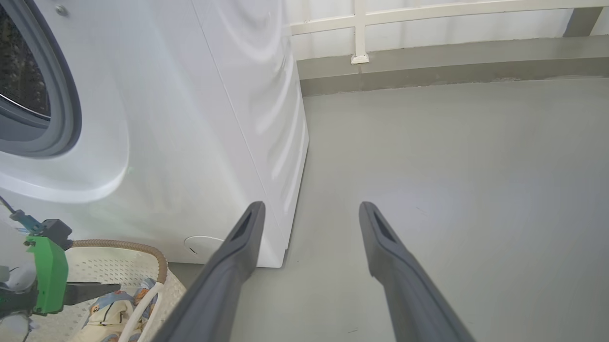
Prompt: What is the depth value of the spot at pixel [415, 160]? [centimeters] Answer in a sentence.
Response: The z-distance from the camera to the spot at pixel [415, 160] is 59.5 centimeters.

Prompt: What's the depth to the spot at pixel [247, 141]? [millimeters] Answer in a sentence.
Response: The z-distance from the camera to the spot at pixel [247, 141] is 292 millimeters.

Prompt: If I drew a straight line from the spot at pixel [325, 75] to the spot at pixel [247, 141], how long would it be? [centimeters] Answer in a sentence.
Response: The spot at pixel [247, 141] lies at a distance from the spot at pixel [325, 75] of about 72.8 centimeters.

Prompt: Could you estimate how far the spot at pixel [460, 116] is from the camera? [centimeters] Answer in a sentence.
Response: In this image, the depth of the spot at pixel [460, 116] is roughly 70.7 centimeters.

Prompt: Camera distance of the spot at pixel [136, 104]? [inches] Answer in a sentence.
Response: Relative to the camera, the spot at pixel [136, 104] sits at a depth of 8.2 inches.

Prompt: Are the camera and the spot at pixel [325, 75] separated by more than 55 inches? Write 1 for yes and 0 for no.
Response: 0

